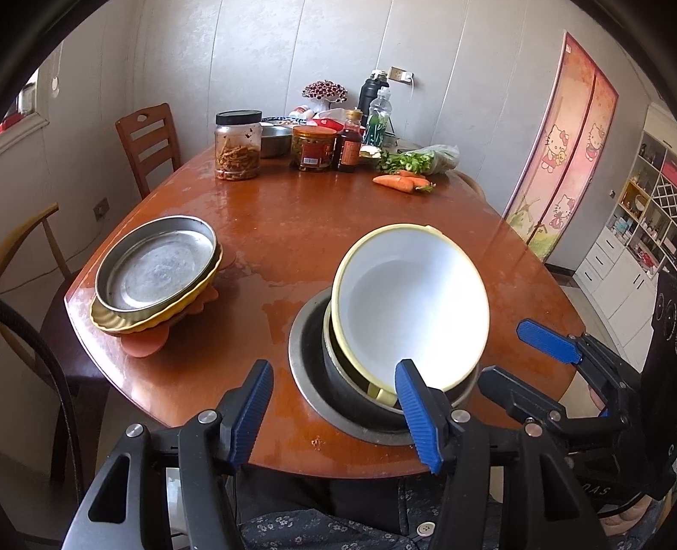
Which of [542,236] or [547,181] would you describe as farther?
[542,236]

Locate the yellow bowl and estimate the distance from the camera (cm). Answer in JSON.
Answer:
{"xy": [408, 310], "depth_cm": 17.2}

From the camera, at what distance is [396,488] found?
28.0 centimetres

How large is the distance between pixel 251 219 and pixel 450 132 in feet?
4.489

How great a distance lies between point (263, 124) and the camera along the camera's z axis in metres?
0.700

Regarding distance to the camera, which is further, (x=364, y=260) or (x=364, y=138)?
(x=364, y=138)

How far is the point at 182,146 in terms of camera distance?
3.665 ft

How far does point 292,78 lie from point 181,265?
1209mm

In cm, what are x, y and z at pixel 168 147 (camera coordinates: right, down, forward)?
(-85.5, -67.2, 102.0)

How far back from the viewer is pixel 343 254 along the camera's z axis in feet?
1.122

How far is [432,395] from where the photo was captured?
8.6cm

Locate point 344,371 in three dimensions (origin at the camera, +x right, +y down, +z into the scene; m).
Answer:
(0.004, 0.056, 0.146)

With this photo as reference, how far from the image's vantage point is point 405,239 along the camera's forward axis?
17.3 cm

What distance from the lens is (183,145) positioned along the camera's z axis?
3.660 ft

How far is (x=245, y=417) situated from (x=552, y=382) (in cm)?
35.8

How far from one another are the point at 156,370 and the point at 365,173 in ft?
1.937

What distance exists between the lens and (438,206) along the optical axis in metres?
0.549

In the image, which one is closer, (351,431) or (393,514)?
(351,431)
